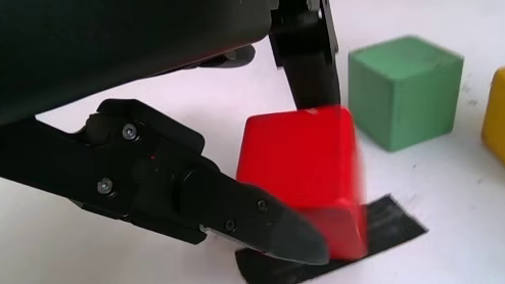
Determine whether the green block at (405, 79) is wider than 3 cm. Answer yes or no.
yes

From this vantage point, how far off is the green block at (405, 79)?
18 cm

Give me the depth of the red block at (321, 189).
13 cm

